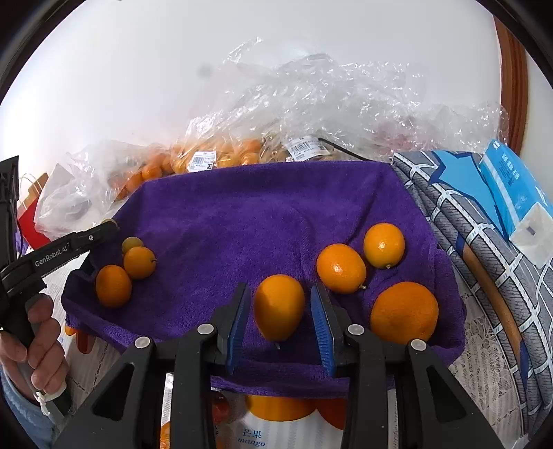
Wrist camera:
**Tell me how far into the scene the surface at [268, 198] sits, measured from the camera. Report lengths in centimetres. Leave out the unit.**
23.3

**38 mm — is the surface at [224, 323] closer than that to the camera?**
no

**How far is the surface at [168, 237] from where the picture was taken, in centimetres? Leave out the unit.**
21.2

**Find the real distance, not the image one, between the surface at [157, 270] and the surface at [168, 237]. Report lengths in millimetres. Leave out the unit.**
46

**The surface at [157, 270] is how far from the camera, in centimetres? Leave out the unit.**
17.8

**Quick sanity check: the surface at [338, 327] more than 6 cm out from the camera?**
yes

